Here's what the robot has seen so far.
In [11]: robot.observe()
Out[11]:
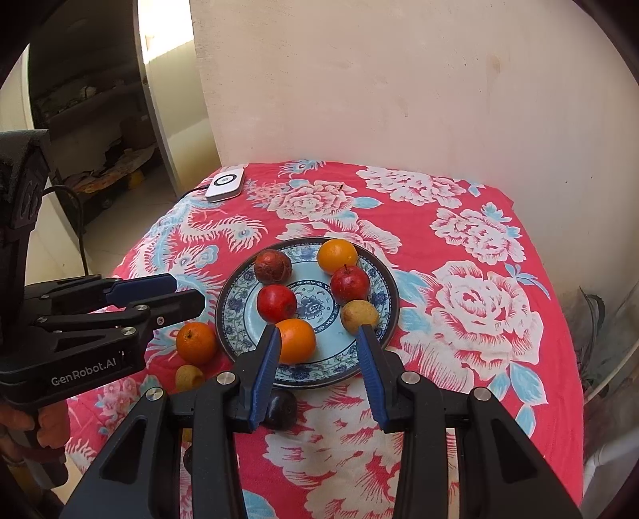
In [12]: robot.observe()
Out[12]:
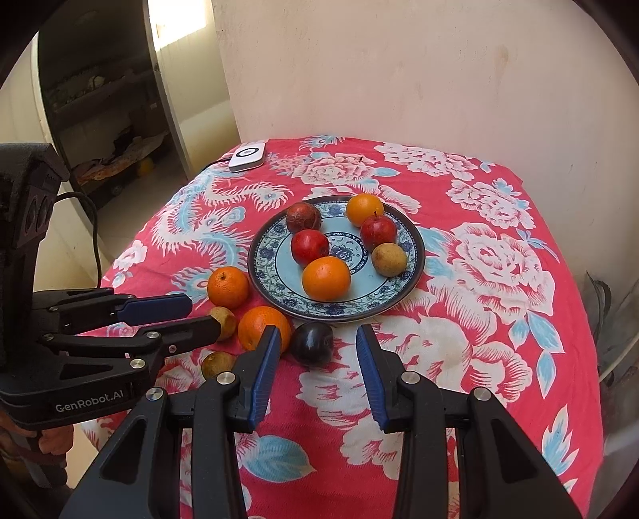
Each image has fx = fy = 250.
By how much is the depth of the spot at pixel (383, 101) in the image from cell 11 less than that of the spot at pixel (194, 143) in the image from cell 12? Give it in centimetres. 95.1 cm
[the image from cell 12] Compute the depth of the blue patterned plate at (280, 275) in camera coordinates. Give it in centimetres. Roughly 20.1 cm
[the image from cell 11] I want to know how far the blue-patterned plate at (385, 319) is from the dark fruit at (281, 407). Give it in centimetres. Roughly 9.8 cm
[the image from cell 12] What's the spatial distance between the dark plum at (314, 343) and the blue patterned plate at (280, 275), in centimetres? Roughly 7.8 cm
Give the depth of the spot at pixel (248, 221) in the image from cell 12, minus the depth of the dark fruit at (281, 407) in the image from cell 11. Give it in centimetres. 13.9 cm
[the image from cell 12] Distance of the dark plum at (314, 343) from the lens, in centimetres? Roughly 14.1 cm
